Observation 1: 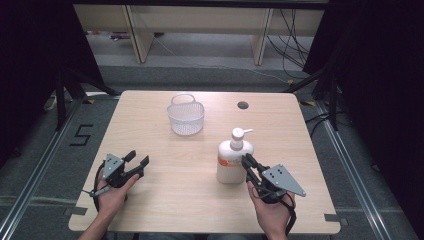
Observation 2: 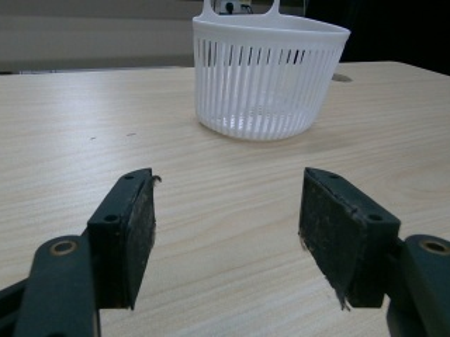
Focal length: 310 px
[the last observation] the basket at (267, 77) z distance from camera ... 25.2 centimeters
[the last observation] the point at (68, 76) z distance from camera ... 39.5 centimeters
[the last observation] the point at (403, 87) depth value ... 56.0 centimeters
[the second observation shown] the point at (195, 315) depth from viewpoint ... 13.7 centimeters
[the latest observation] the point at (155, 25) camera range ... 150.0 centimeters
